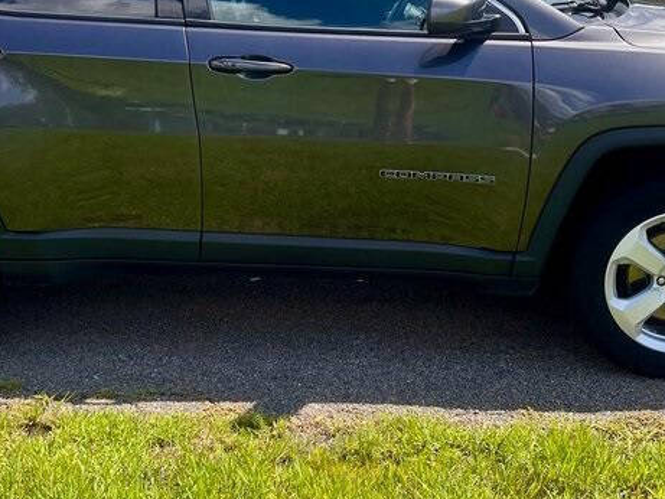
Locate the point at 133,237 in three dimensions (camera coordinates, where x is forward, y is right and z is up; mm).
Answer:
(4323, -730, 46)

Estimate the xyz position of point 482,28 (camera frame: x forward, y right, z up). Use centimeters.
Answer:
(404, 51, 76)

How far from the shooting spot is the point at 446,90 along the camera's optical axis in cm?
406

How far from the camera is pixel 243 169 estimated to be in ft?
13.7

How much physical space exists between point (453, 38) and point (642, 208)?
34.8 inches

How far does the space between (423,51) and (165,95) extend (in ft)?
3.01

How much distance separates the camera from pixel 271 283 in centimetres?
543

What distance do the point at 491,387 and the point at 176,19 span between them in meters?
1.74

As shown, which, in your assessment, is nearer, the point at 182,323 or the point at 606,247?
the point at 606,247

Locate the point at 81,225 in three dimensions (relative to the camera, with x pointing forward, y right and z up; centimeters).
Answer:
(434, -93, 9)

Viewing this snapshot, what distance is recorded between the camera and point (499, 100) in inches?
160

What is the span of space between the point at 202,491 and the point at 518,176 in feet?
5.15

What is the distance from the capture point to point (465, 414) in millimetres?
4086

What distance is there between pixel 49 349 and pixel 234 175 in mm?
1136

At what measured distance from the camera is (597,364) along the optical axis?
450 cm

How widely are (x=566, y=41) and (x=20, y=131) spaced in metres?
1.95

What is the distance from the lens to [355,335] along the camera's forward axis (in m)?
4.82

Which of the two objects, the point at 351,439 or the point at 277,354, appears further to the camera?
the point at 277,354

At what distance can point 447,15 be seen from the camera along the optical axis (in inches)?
153

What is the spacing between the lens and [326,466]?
3.53 metres

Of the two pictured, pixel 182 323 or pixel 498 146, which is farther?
pixel 182 323
